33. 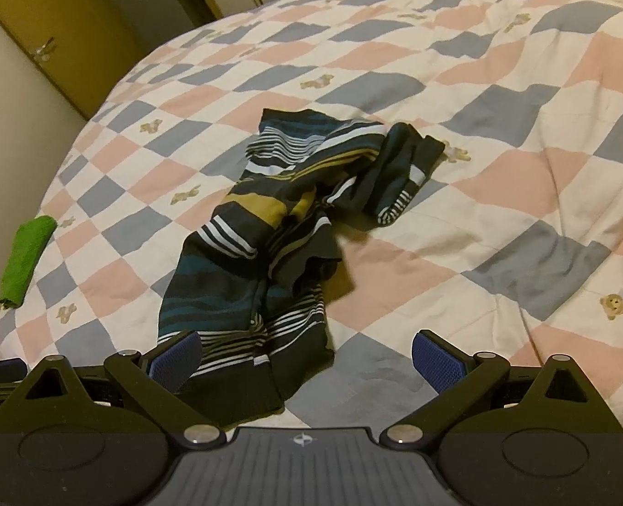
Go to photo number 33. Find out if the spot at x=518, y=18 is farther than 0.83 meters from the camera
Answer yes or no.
No.

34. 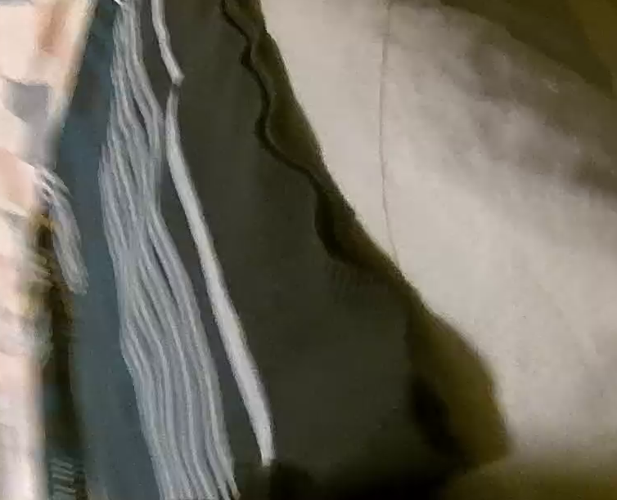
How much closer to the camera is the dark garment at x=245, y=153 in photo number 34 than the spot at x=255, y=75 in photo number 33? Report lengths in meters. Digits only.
0.637

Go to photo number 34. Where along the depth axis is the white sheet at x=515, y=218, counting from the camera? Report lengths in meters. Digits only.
0.106

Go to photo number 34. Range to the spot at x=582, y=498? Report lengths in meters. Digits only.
0.092

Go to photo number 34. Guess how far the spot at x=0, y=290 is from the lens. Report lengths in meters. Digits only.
1.112

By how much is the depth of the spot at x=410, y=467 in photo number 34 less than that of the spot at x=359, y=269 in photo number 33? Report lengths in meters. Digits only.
0.324

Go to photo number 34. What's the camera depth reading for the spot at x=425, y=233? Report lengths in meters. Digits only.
0.120

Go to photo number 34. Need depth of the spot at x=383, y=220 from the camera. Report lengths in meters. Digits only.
0.129

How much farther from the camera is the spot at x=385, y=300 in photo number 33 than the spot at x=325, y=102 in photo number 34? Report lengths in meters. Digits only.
0.245

